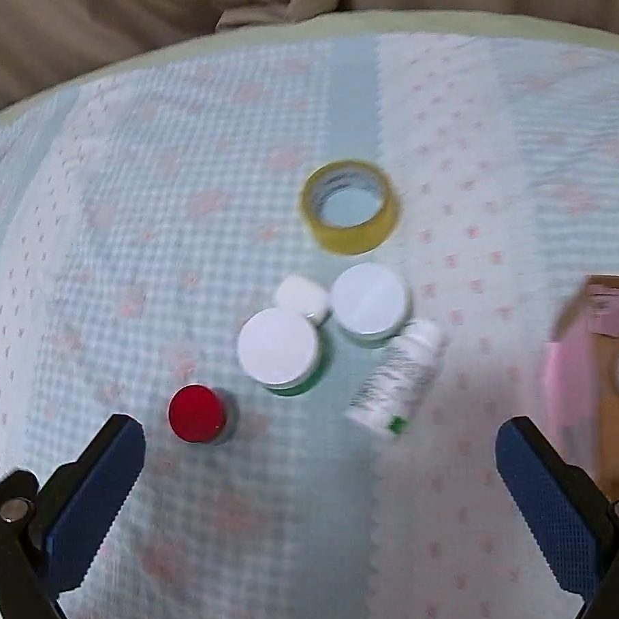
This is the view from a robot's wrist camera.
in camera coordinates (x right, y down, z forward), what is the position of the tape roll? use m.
(0.015, -0.126, 0.432)
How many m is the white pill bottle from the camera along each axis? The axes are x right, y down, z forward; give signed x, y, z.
(0.056, 0.082, 0.323)
